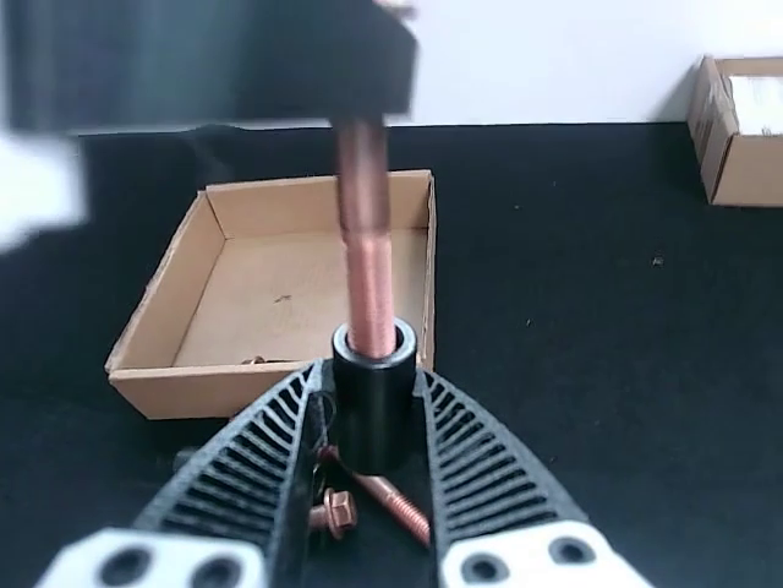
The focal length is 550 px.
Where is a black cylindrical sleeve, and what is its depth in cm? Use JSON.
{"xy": [370, 418], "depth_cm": 12.5}
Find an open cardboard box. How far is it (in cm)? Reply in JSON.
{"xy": [307, 195], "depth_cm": 39.8}
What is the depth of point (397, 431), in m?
0.13
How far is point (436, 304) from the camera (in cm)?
35.5
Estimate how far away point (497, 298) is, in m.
0.35
